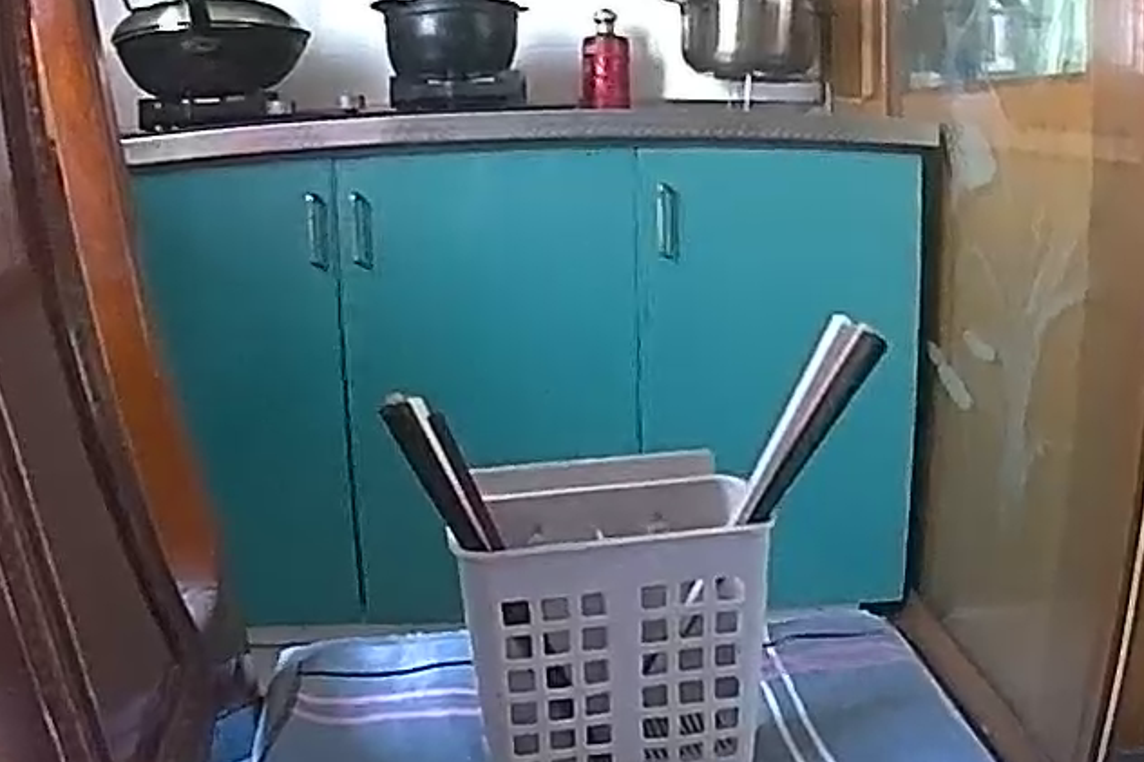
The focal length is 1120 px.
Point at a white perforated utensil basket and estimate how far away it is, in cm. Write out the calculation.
Position in the image: (614, 628)
Edge pixels: (472, 659), (762, 625)
Span in pixels = sqrt((762 - 472)^2 + (659 - 625)^2) = 292 px
True span ≈ 13.4 cm
Depth = focal length * true span / span in pixels = 1120 * 13.4 / 292 = 51.4 cm
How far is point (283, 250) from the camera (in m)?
1.478
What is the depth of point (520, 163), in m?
1.465
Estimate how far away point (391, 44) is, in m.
1.615
